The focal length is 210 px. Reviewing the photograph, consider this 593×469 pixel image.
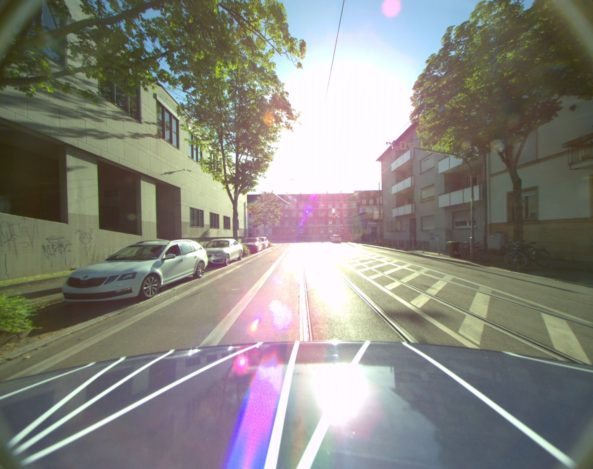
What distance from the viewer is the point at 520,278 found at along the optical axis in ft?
25.7

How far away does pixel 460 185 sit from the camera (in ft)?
56.4

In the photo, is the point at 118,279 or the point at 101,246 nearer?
the point at 118,279

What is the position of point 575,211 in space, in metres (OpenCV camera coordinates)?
(12.18, -1.10, 9.12)

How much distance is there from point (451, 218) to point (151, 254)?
19.8m

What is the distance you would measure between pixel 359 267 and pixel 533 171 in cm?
1027

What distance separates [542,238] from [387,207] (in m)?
18.8

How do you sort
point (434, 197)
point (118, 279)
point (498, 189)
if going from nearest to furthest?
point (118, 279) → point (498, 189) → point (434, 197)

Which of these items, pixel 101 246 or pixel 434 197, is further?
pixel 434 197

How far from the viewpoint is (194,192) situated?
18.3 metres

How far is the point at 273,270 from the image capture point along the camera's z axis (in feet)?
32.9

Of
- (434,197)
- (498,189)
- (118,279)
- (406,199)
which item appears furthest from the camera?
(406,199)

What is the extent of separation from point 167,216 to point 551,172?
2339cm

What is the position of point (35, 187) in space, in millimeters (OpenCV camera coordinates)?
(-15897, -2981, 12623)

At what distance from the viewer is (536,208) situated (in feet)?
34.6

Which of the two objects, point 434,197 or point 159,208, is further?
point 434,197

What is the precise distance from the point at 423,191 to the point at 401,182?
600 cm

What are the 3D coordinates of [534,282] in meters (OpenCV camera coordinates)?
(8.22, 1.58, 7.22)

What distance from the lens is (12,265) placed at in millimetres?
6770

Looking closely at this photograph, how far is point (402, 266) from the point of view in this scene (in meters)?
10.5

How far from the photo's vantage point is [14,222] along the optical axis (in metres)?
6.87

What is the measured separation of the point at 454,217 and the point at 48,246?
23.4 metres

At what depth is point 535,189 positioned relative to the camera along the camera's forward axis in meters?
10.6
